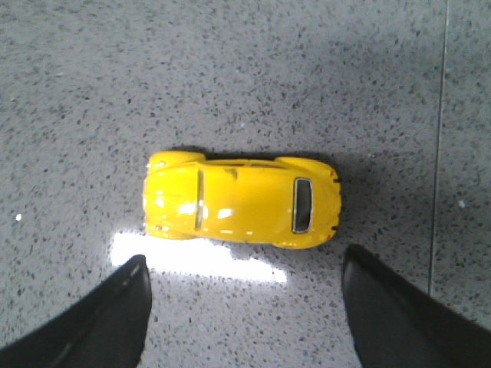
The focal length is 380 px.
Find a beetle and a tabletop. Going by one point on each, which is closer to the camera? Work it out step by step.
Beetle: at (242, 209), depth ≈ 18.2 cm
Tabletop: at (439, 153), depth ≈ 20.2 cm
Comparison: 18.2 < 20.2
Closer: beetle
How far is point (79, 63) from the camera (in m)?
0.228
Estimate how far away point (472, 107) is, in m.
0.200
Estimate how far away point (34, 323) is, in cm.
22.8
